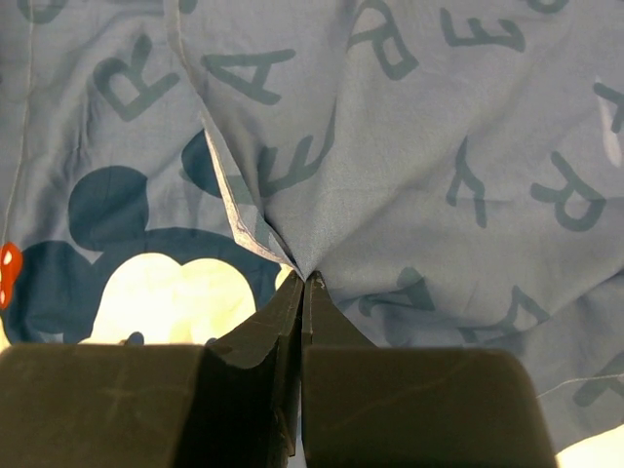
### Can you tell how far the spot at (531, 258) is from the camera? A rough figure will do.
about 21 centimeters

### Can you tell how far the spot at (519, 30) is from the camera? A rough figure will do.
about 21 centimeters

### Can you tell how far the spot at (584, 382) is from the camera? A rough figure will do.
about 20 centimeters

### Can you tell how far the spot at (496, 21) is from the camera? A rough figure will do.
about 21 centimeters

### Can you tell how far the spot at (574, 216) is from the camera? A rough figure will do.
about 21 centimeters

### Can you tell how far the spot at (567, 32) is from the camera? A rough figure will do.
about 21 centimeters

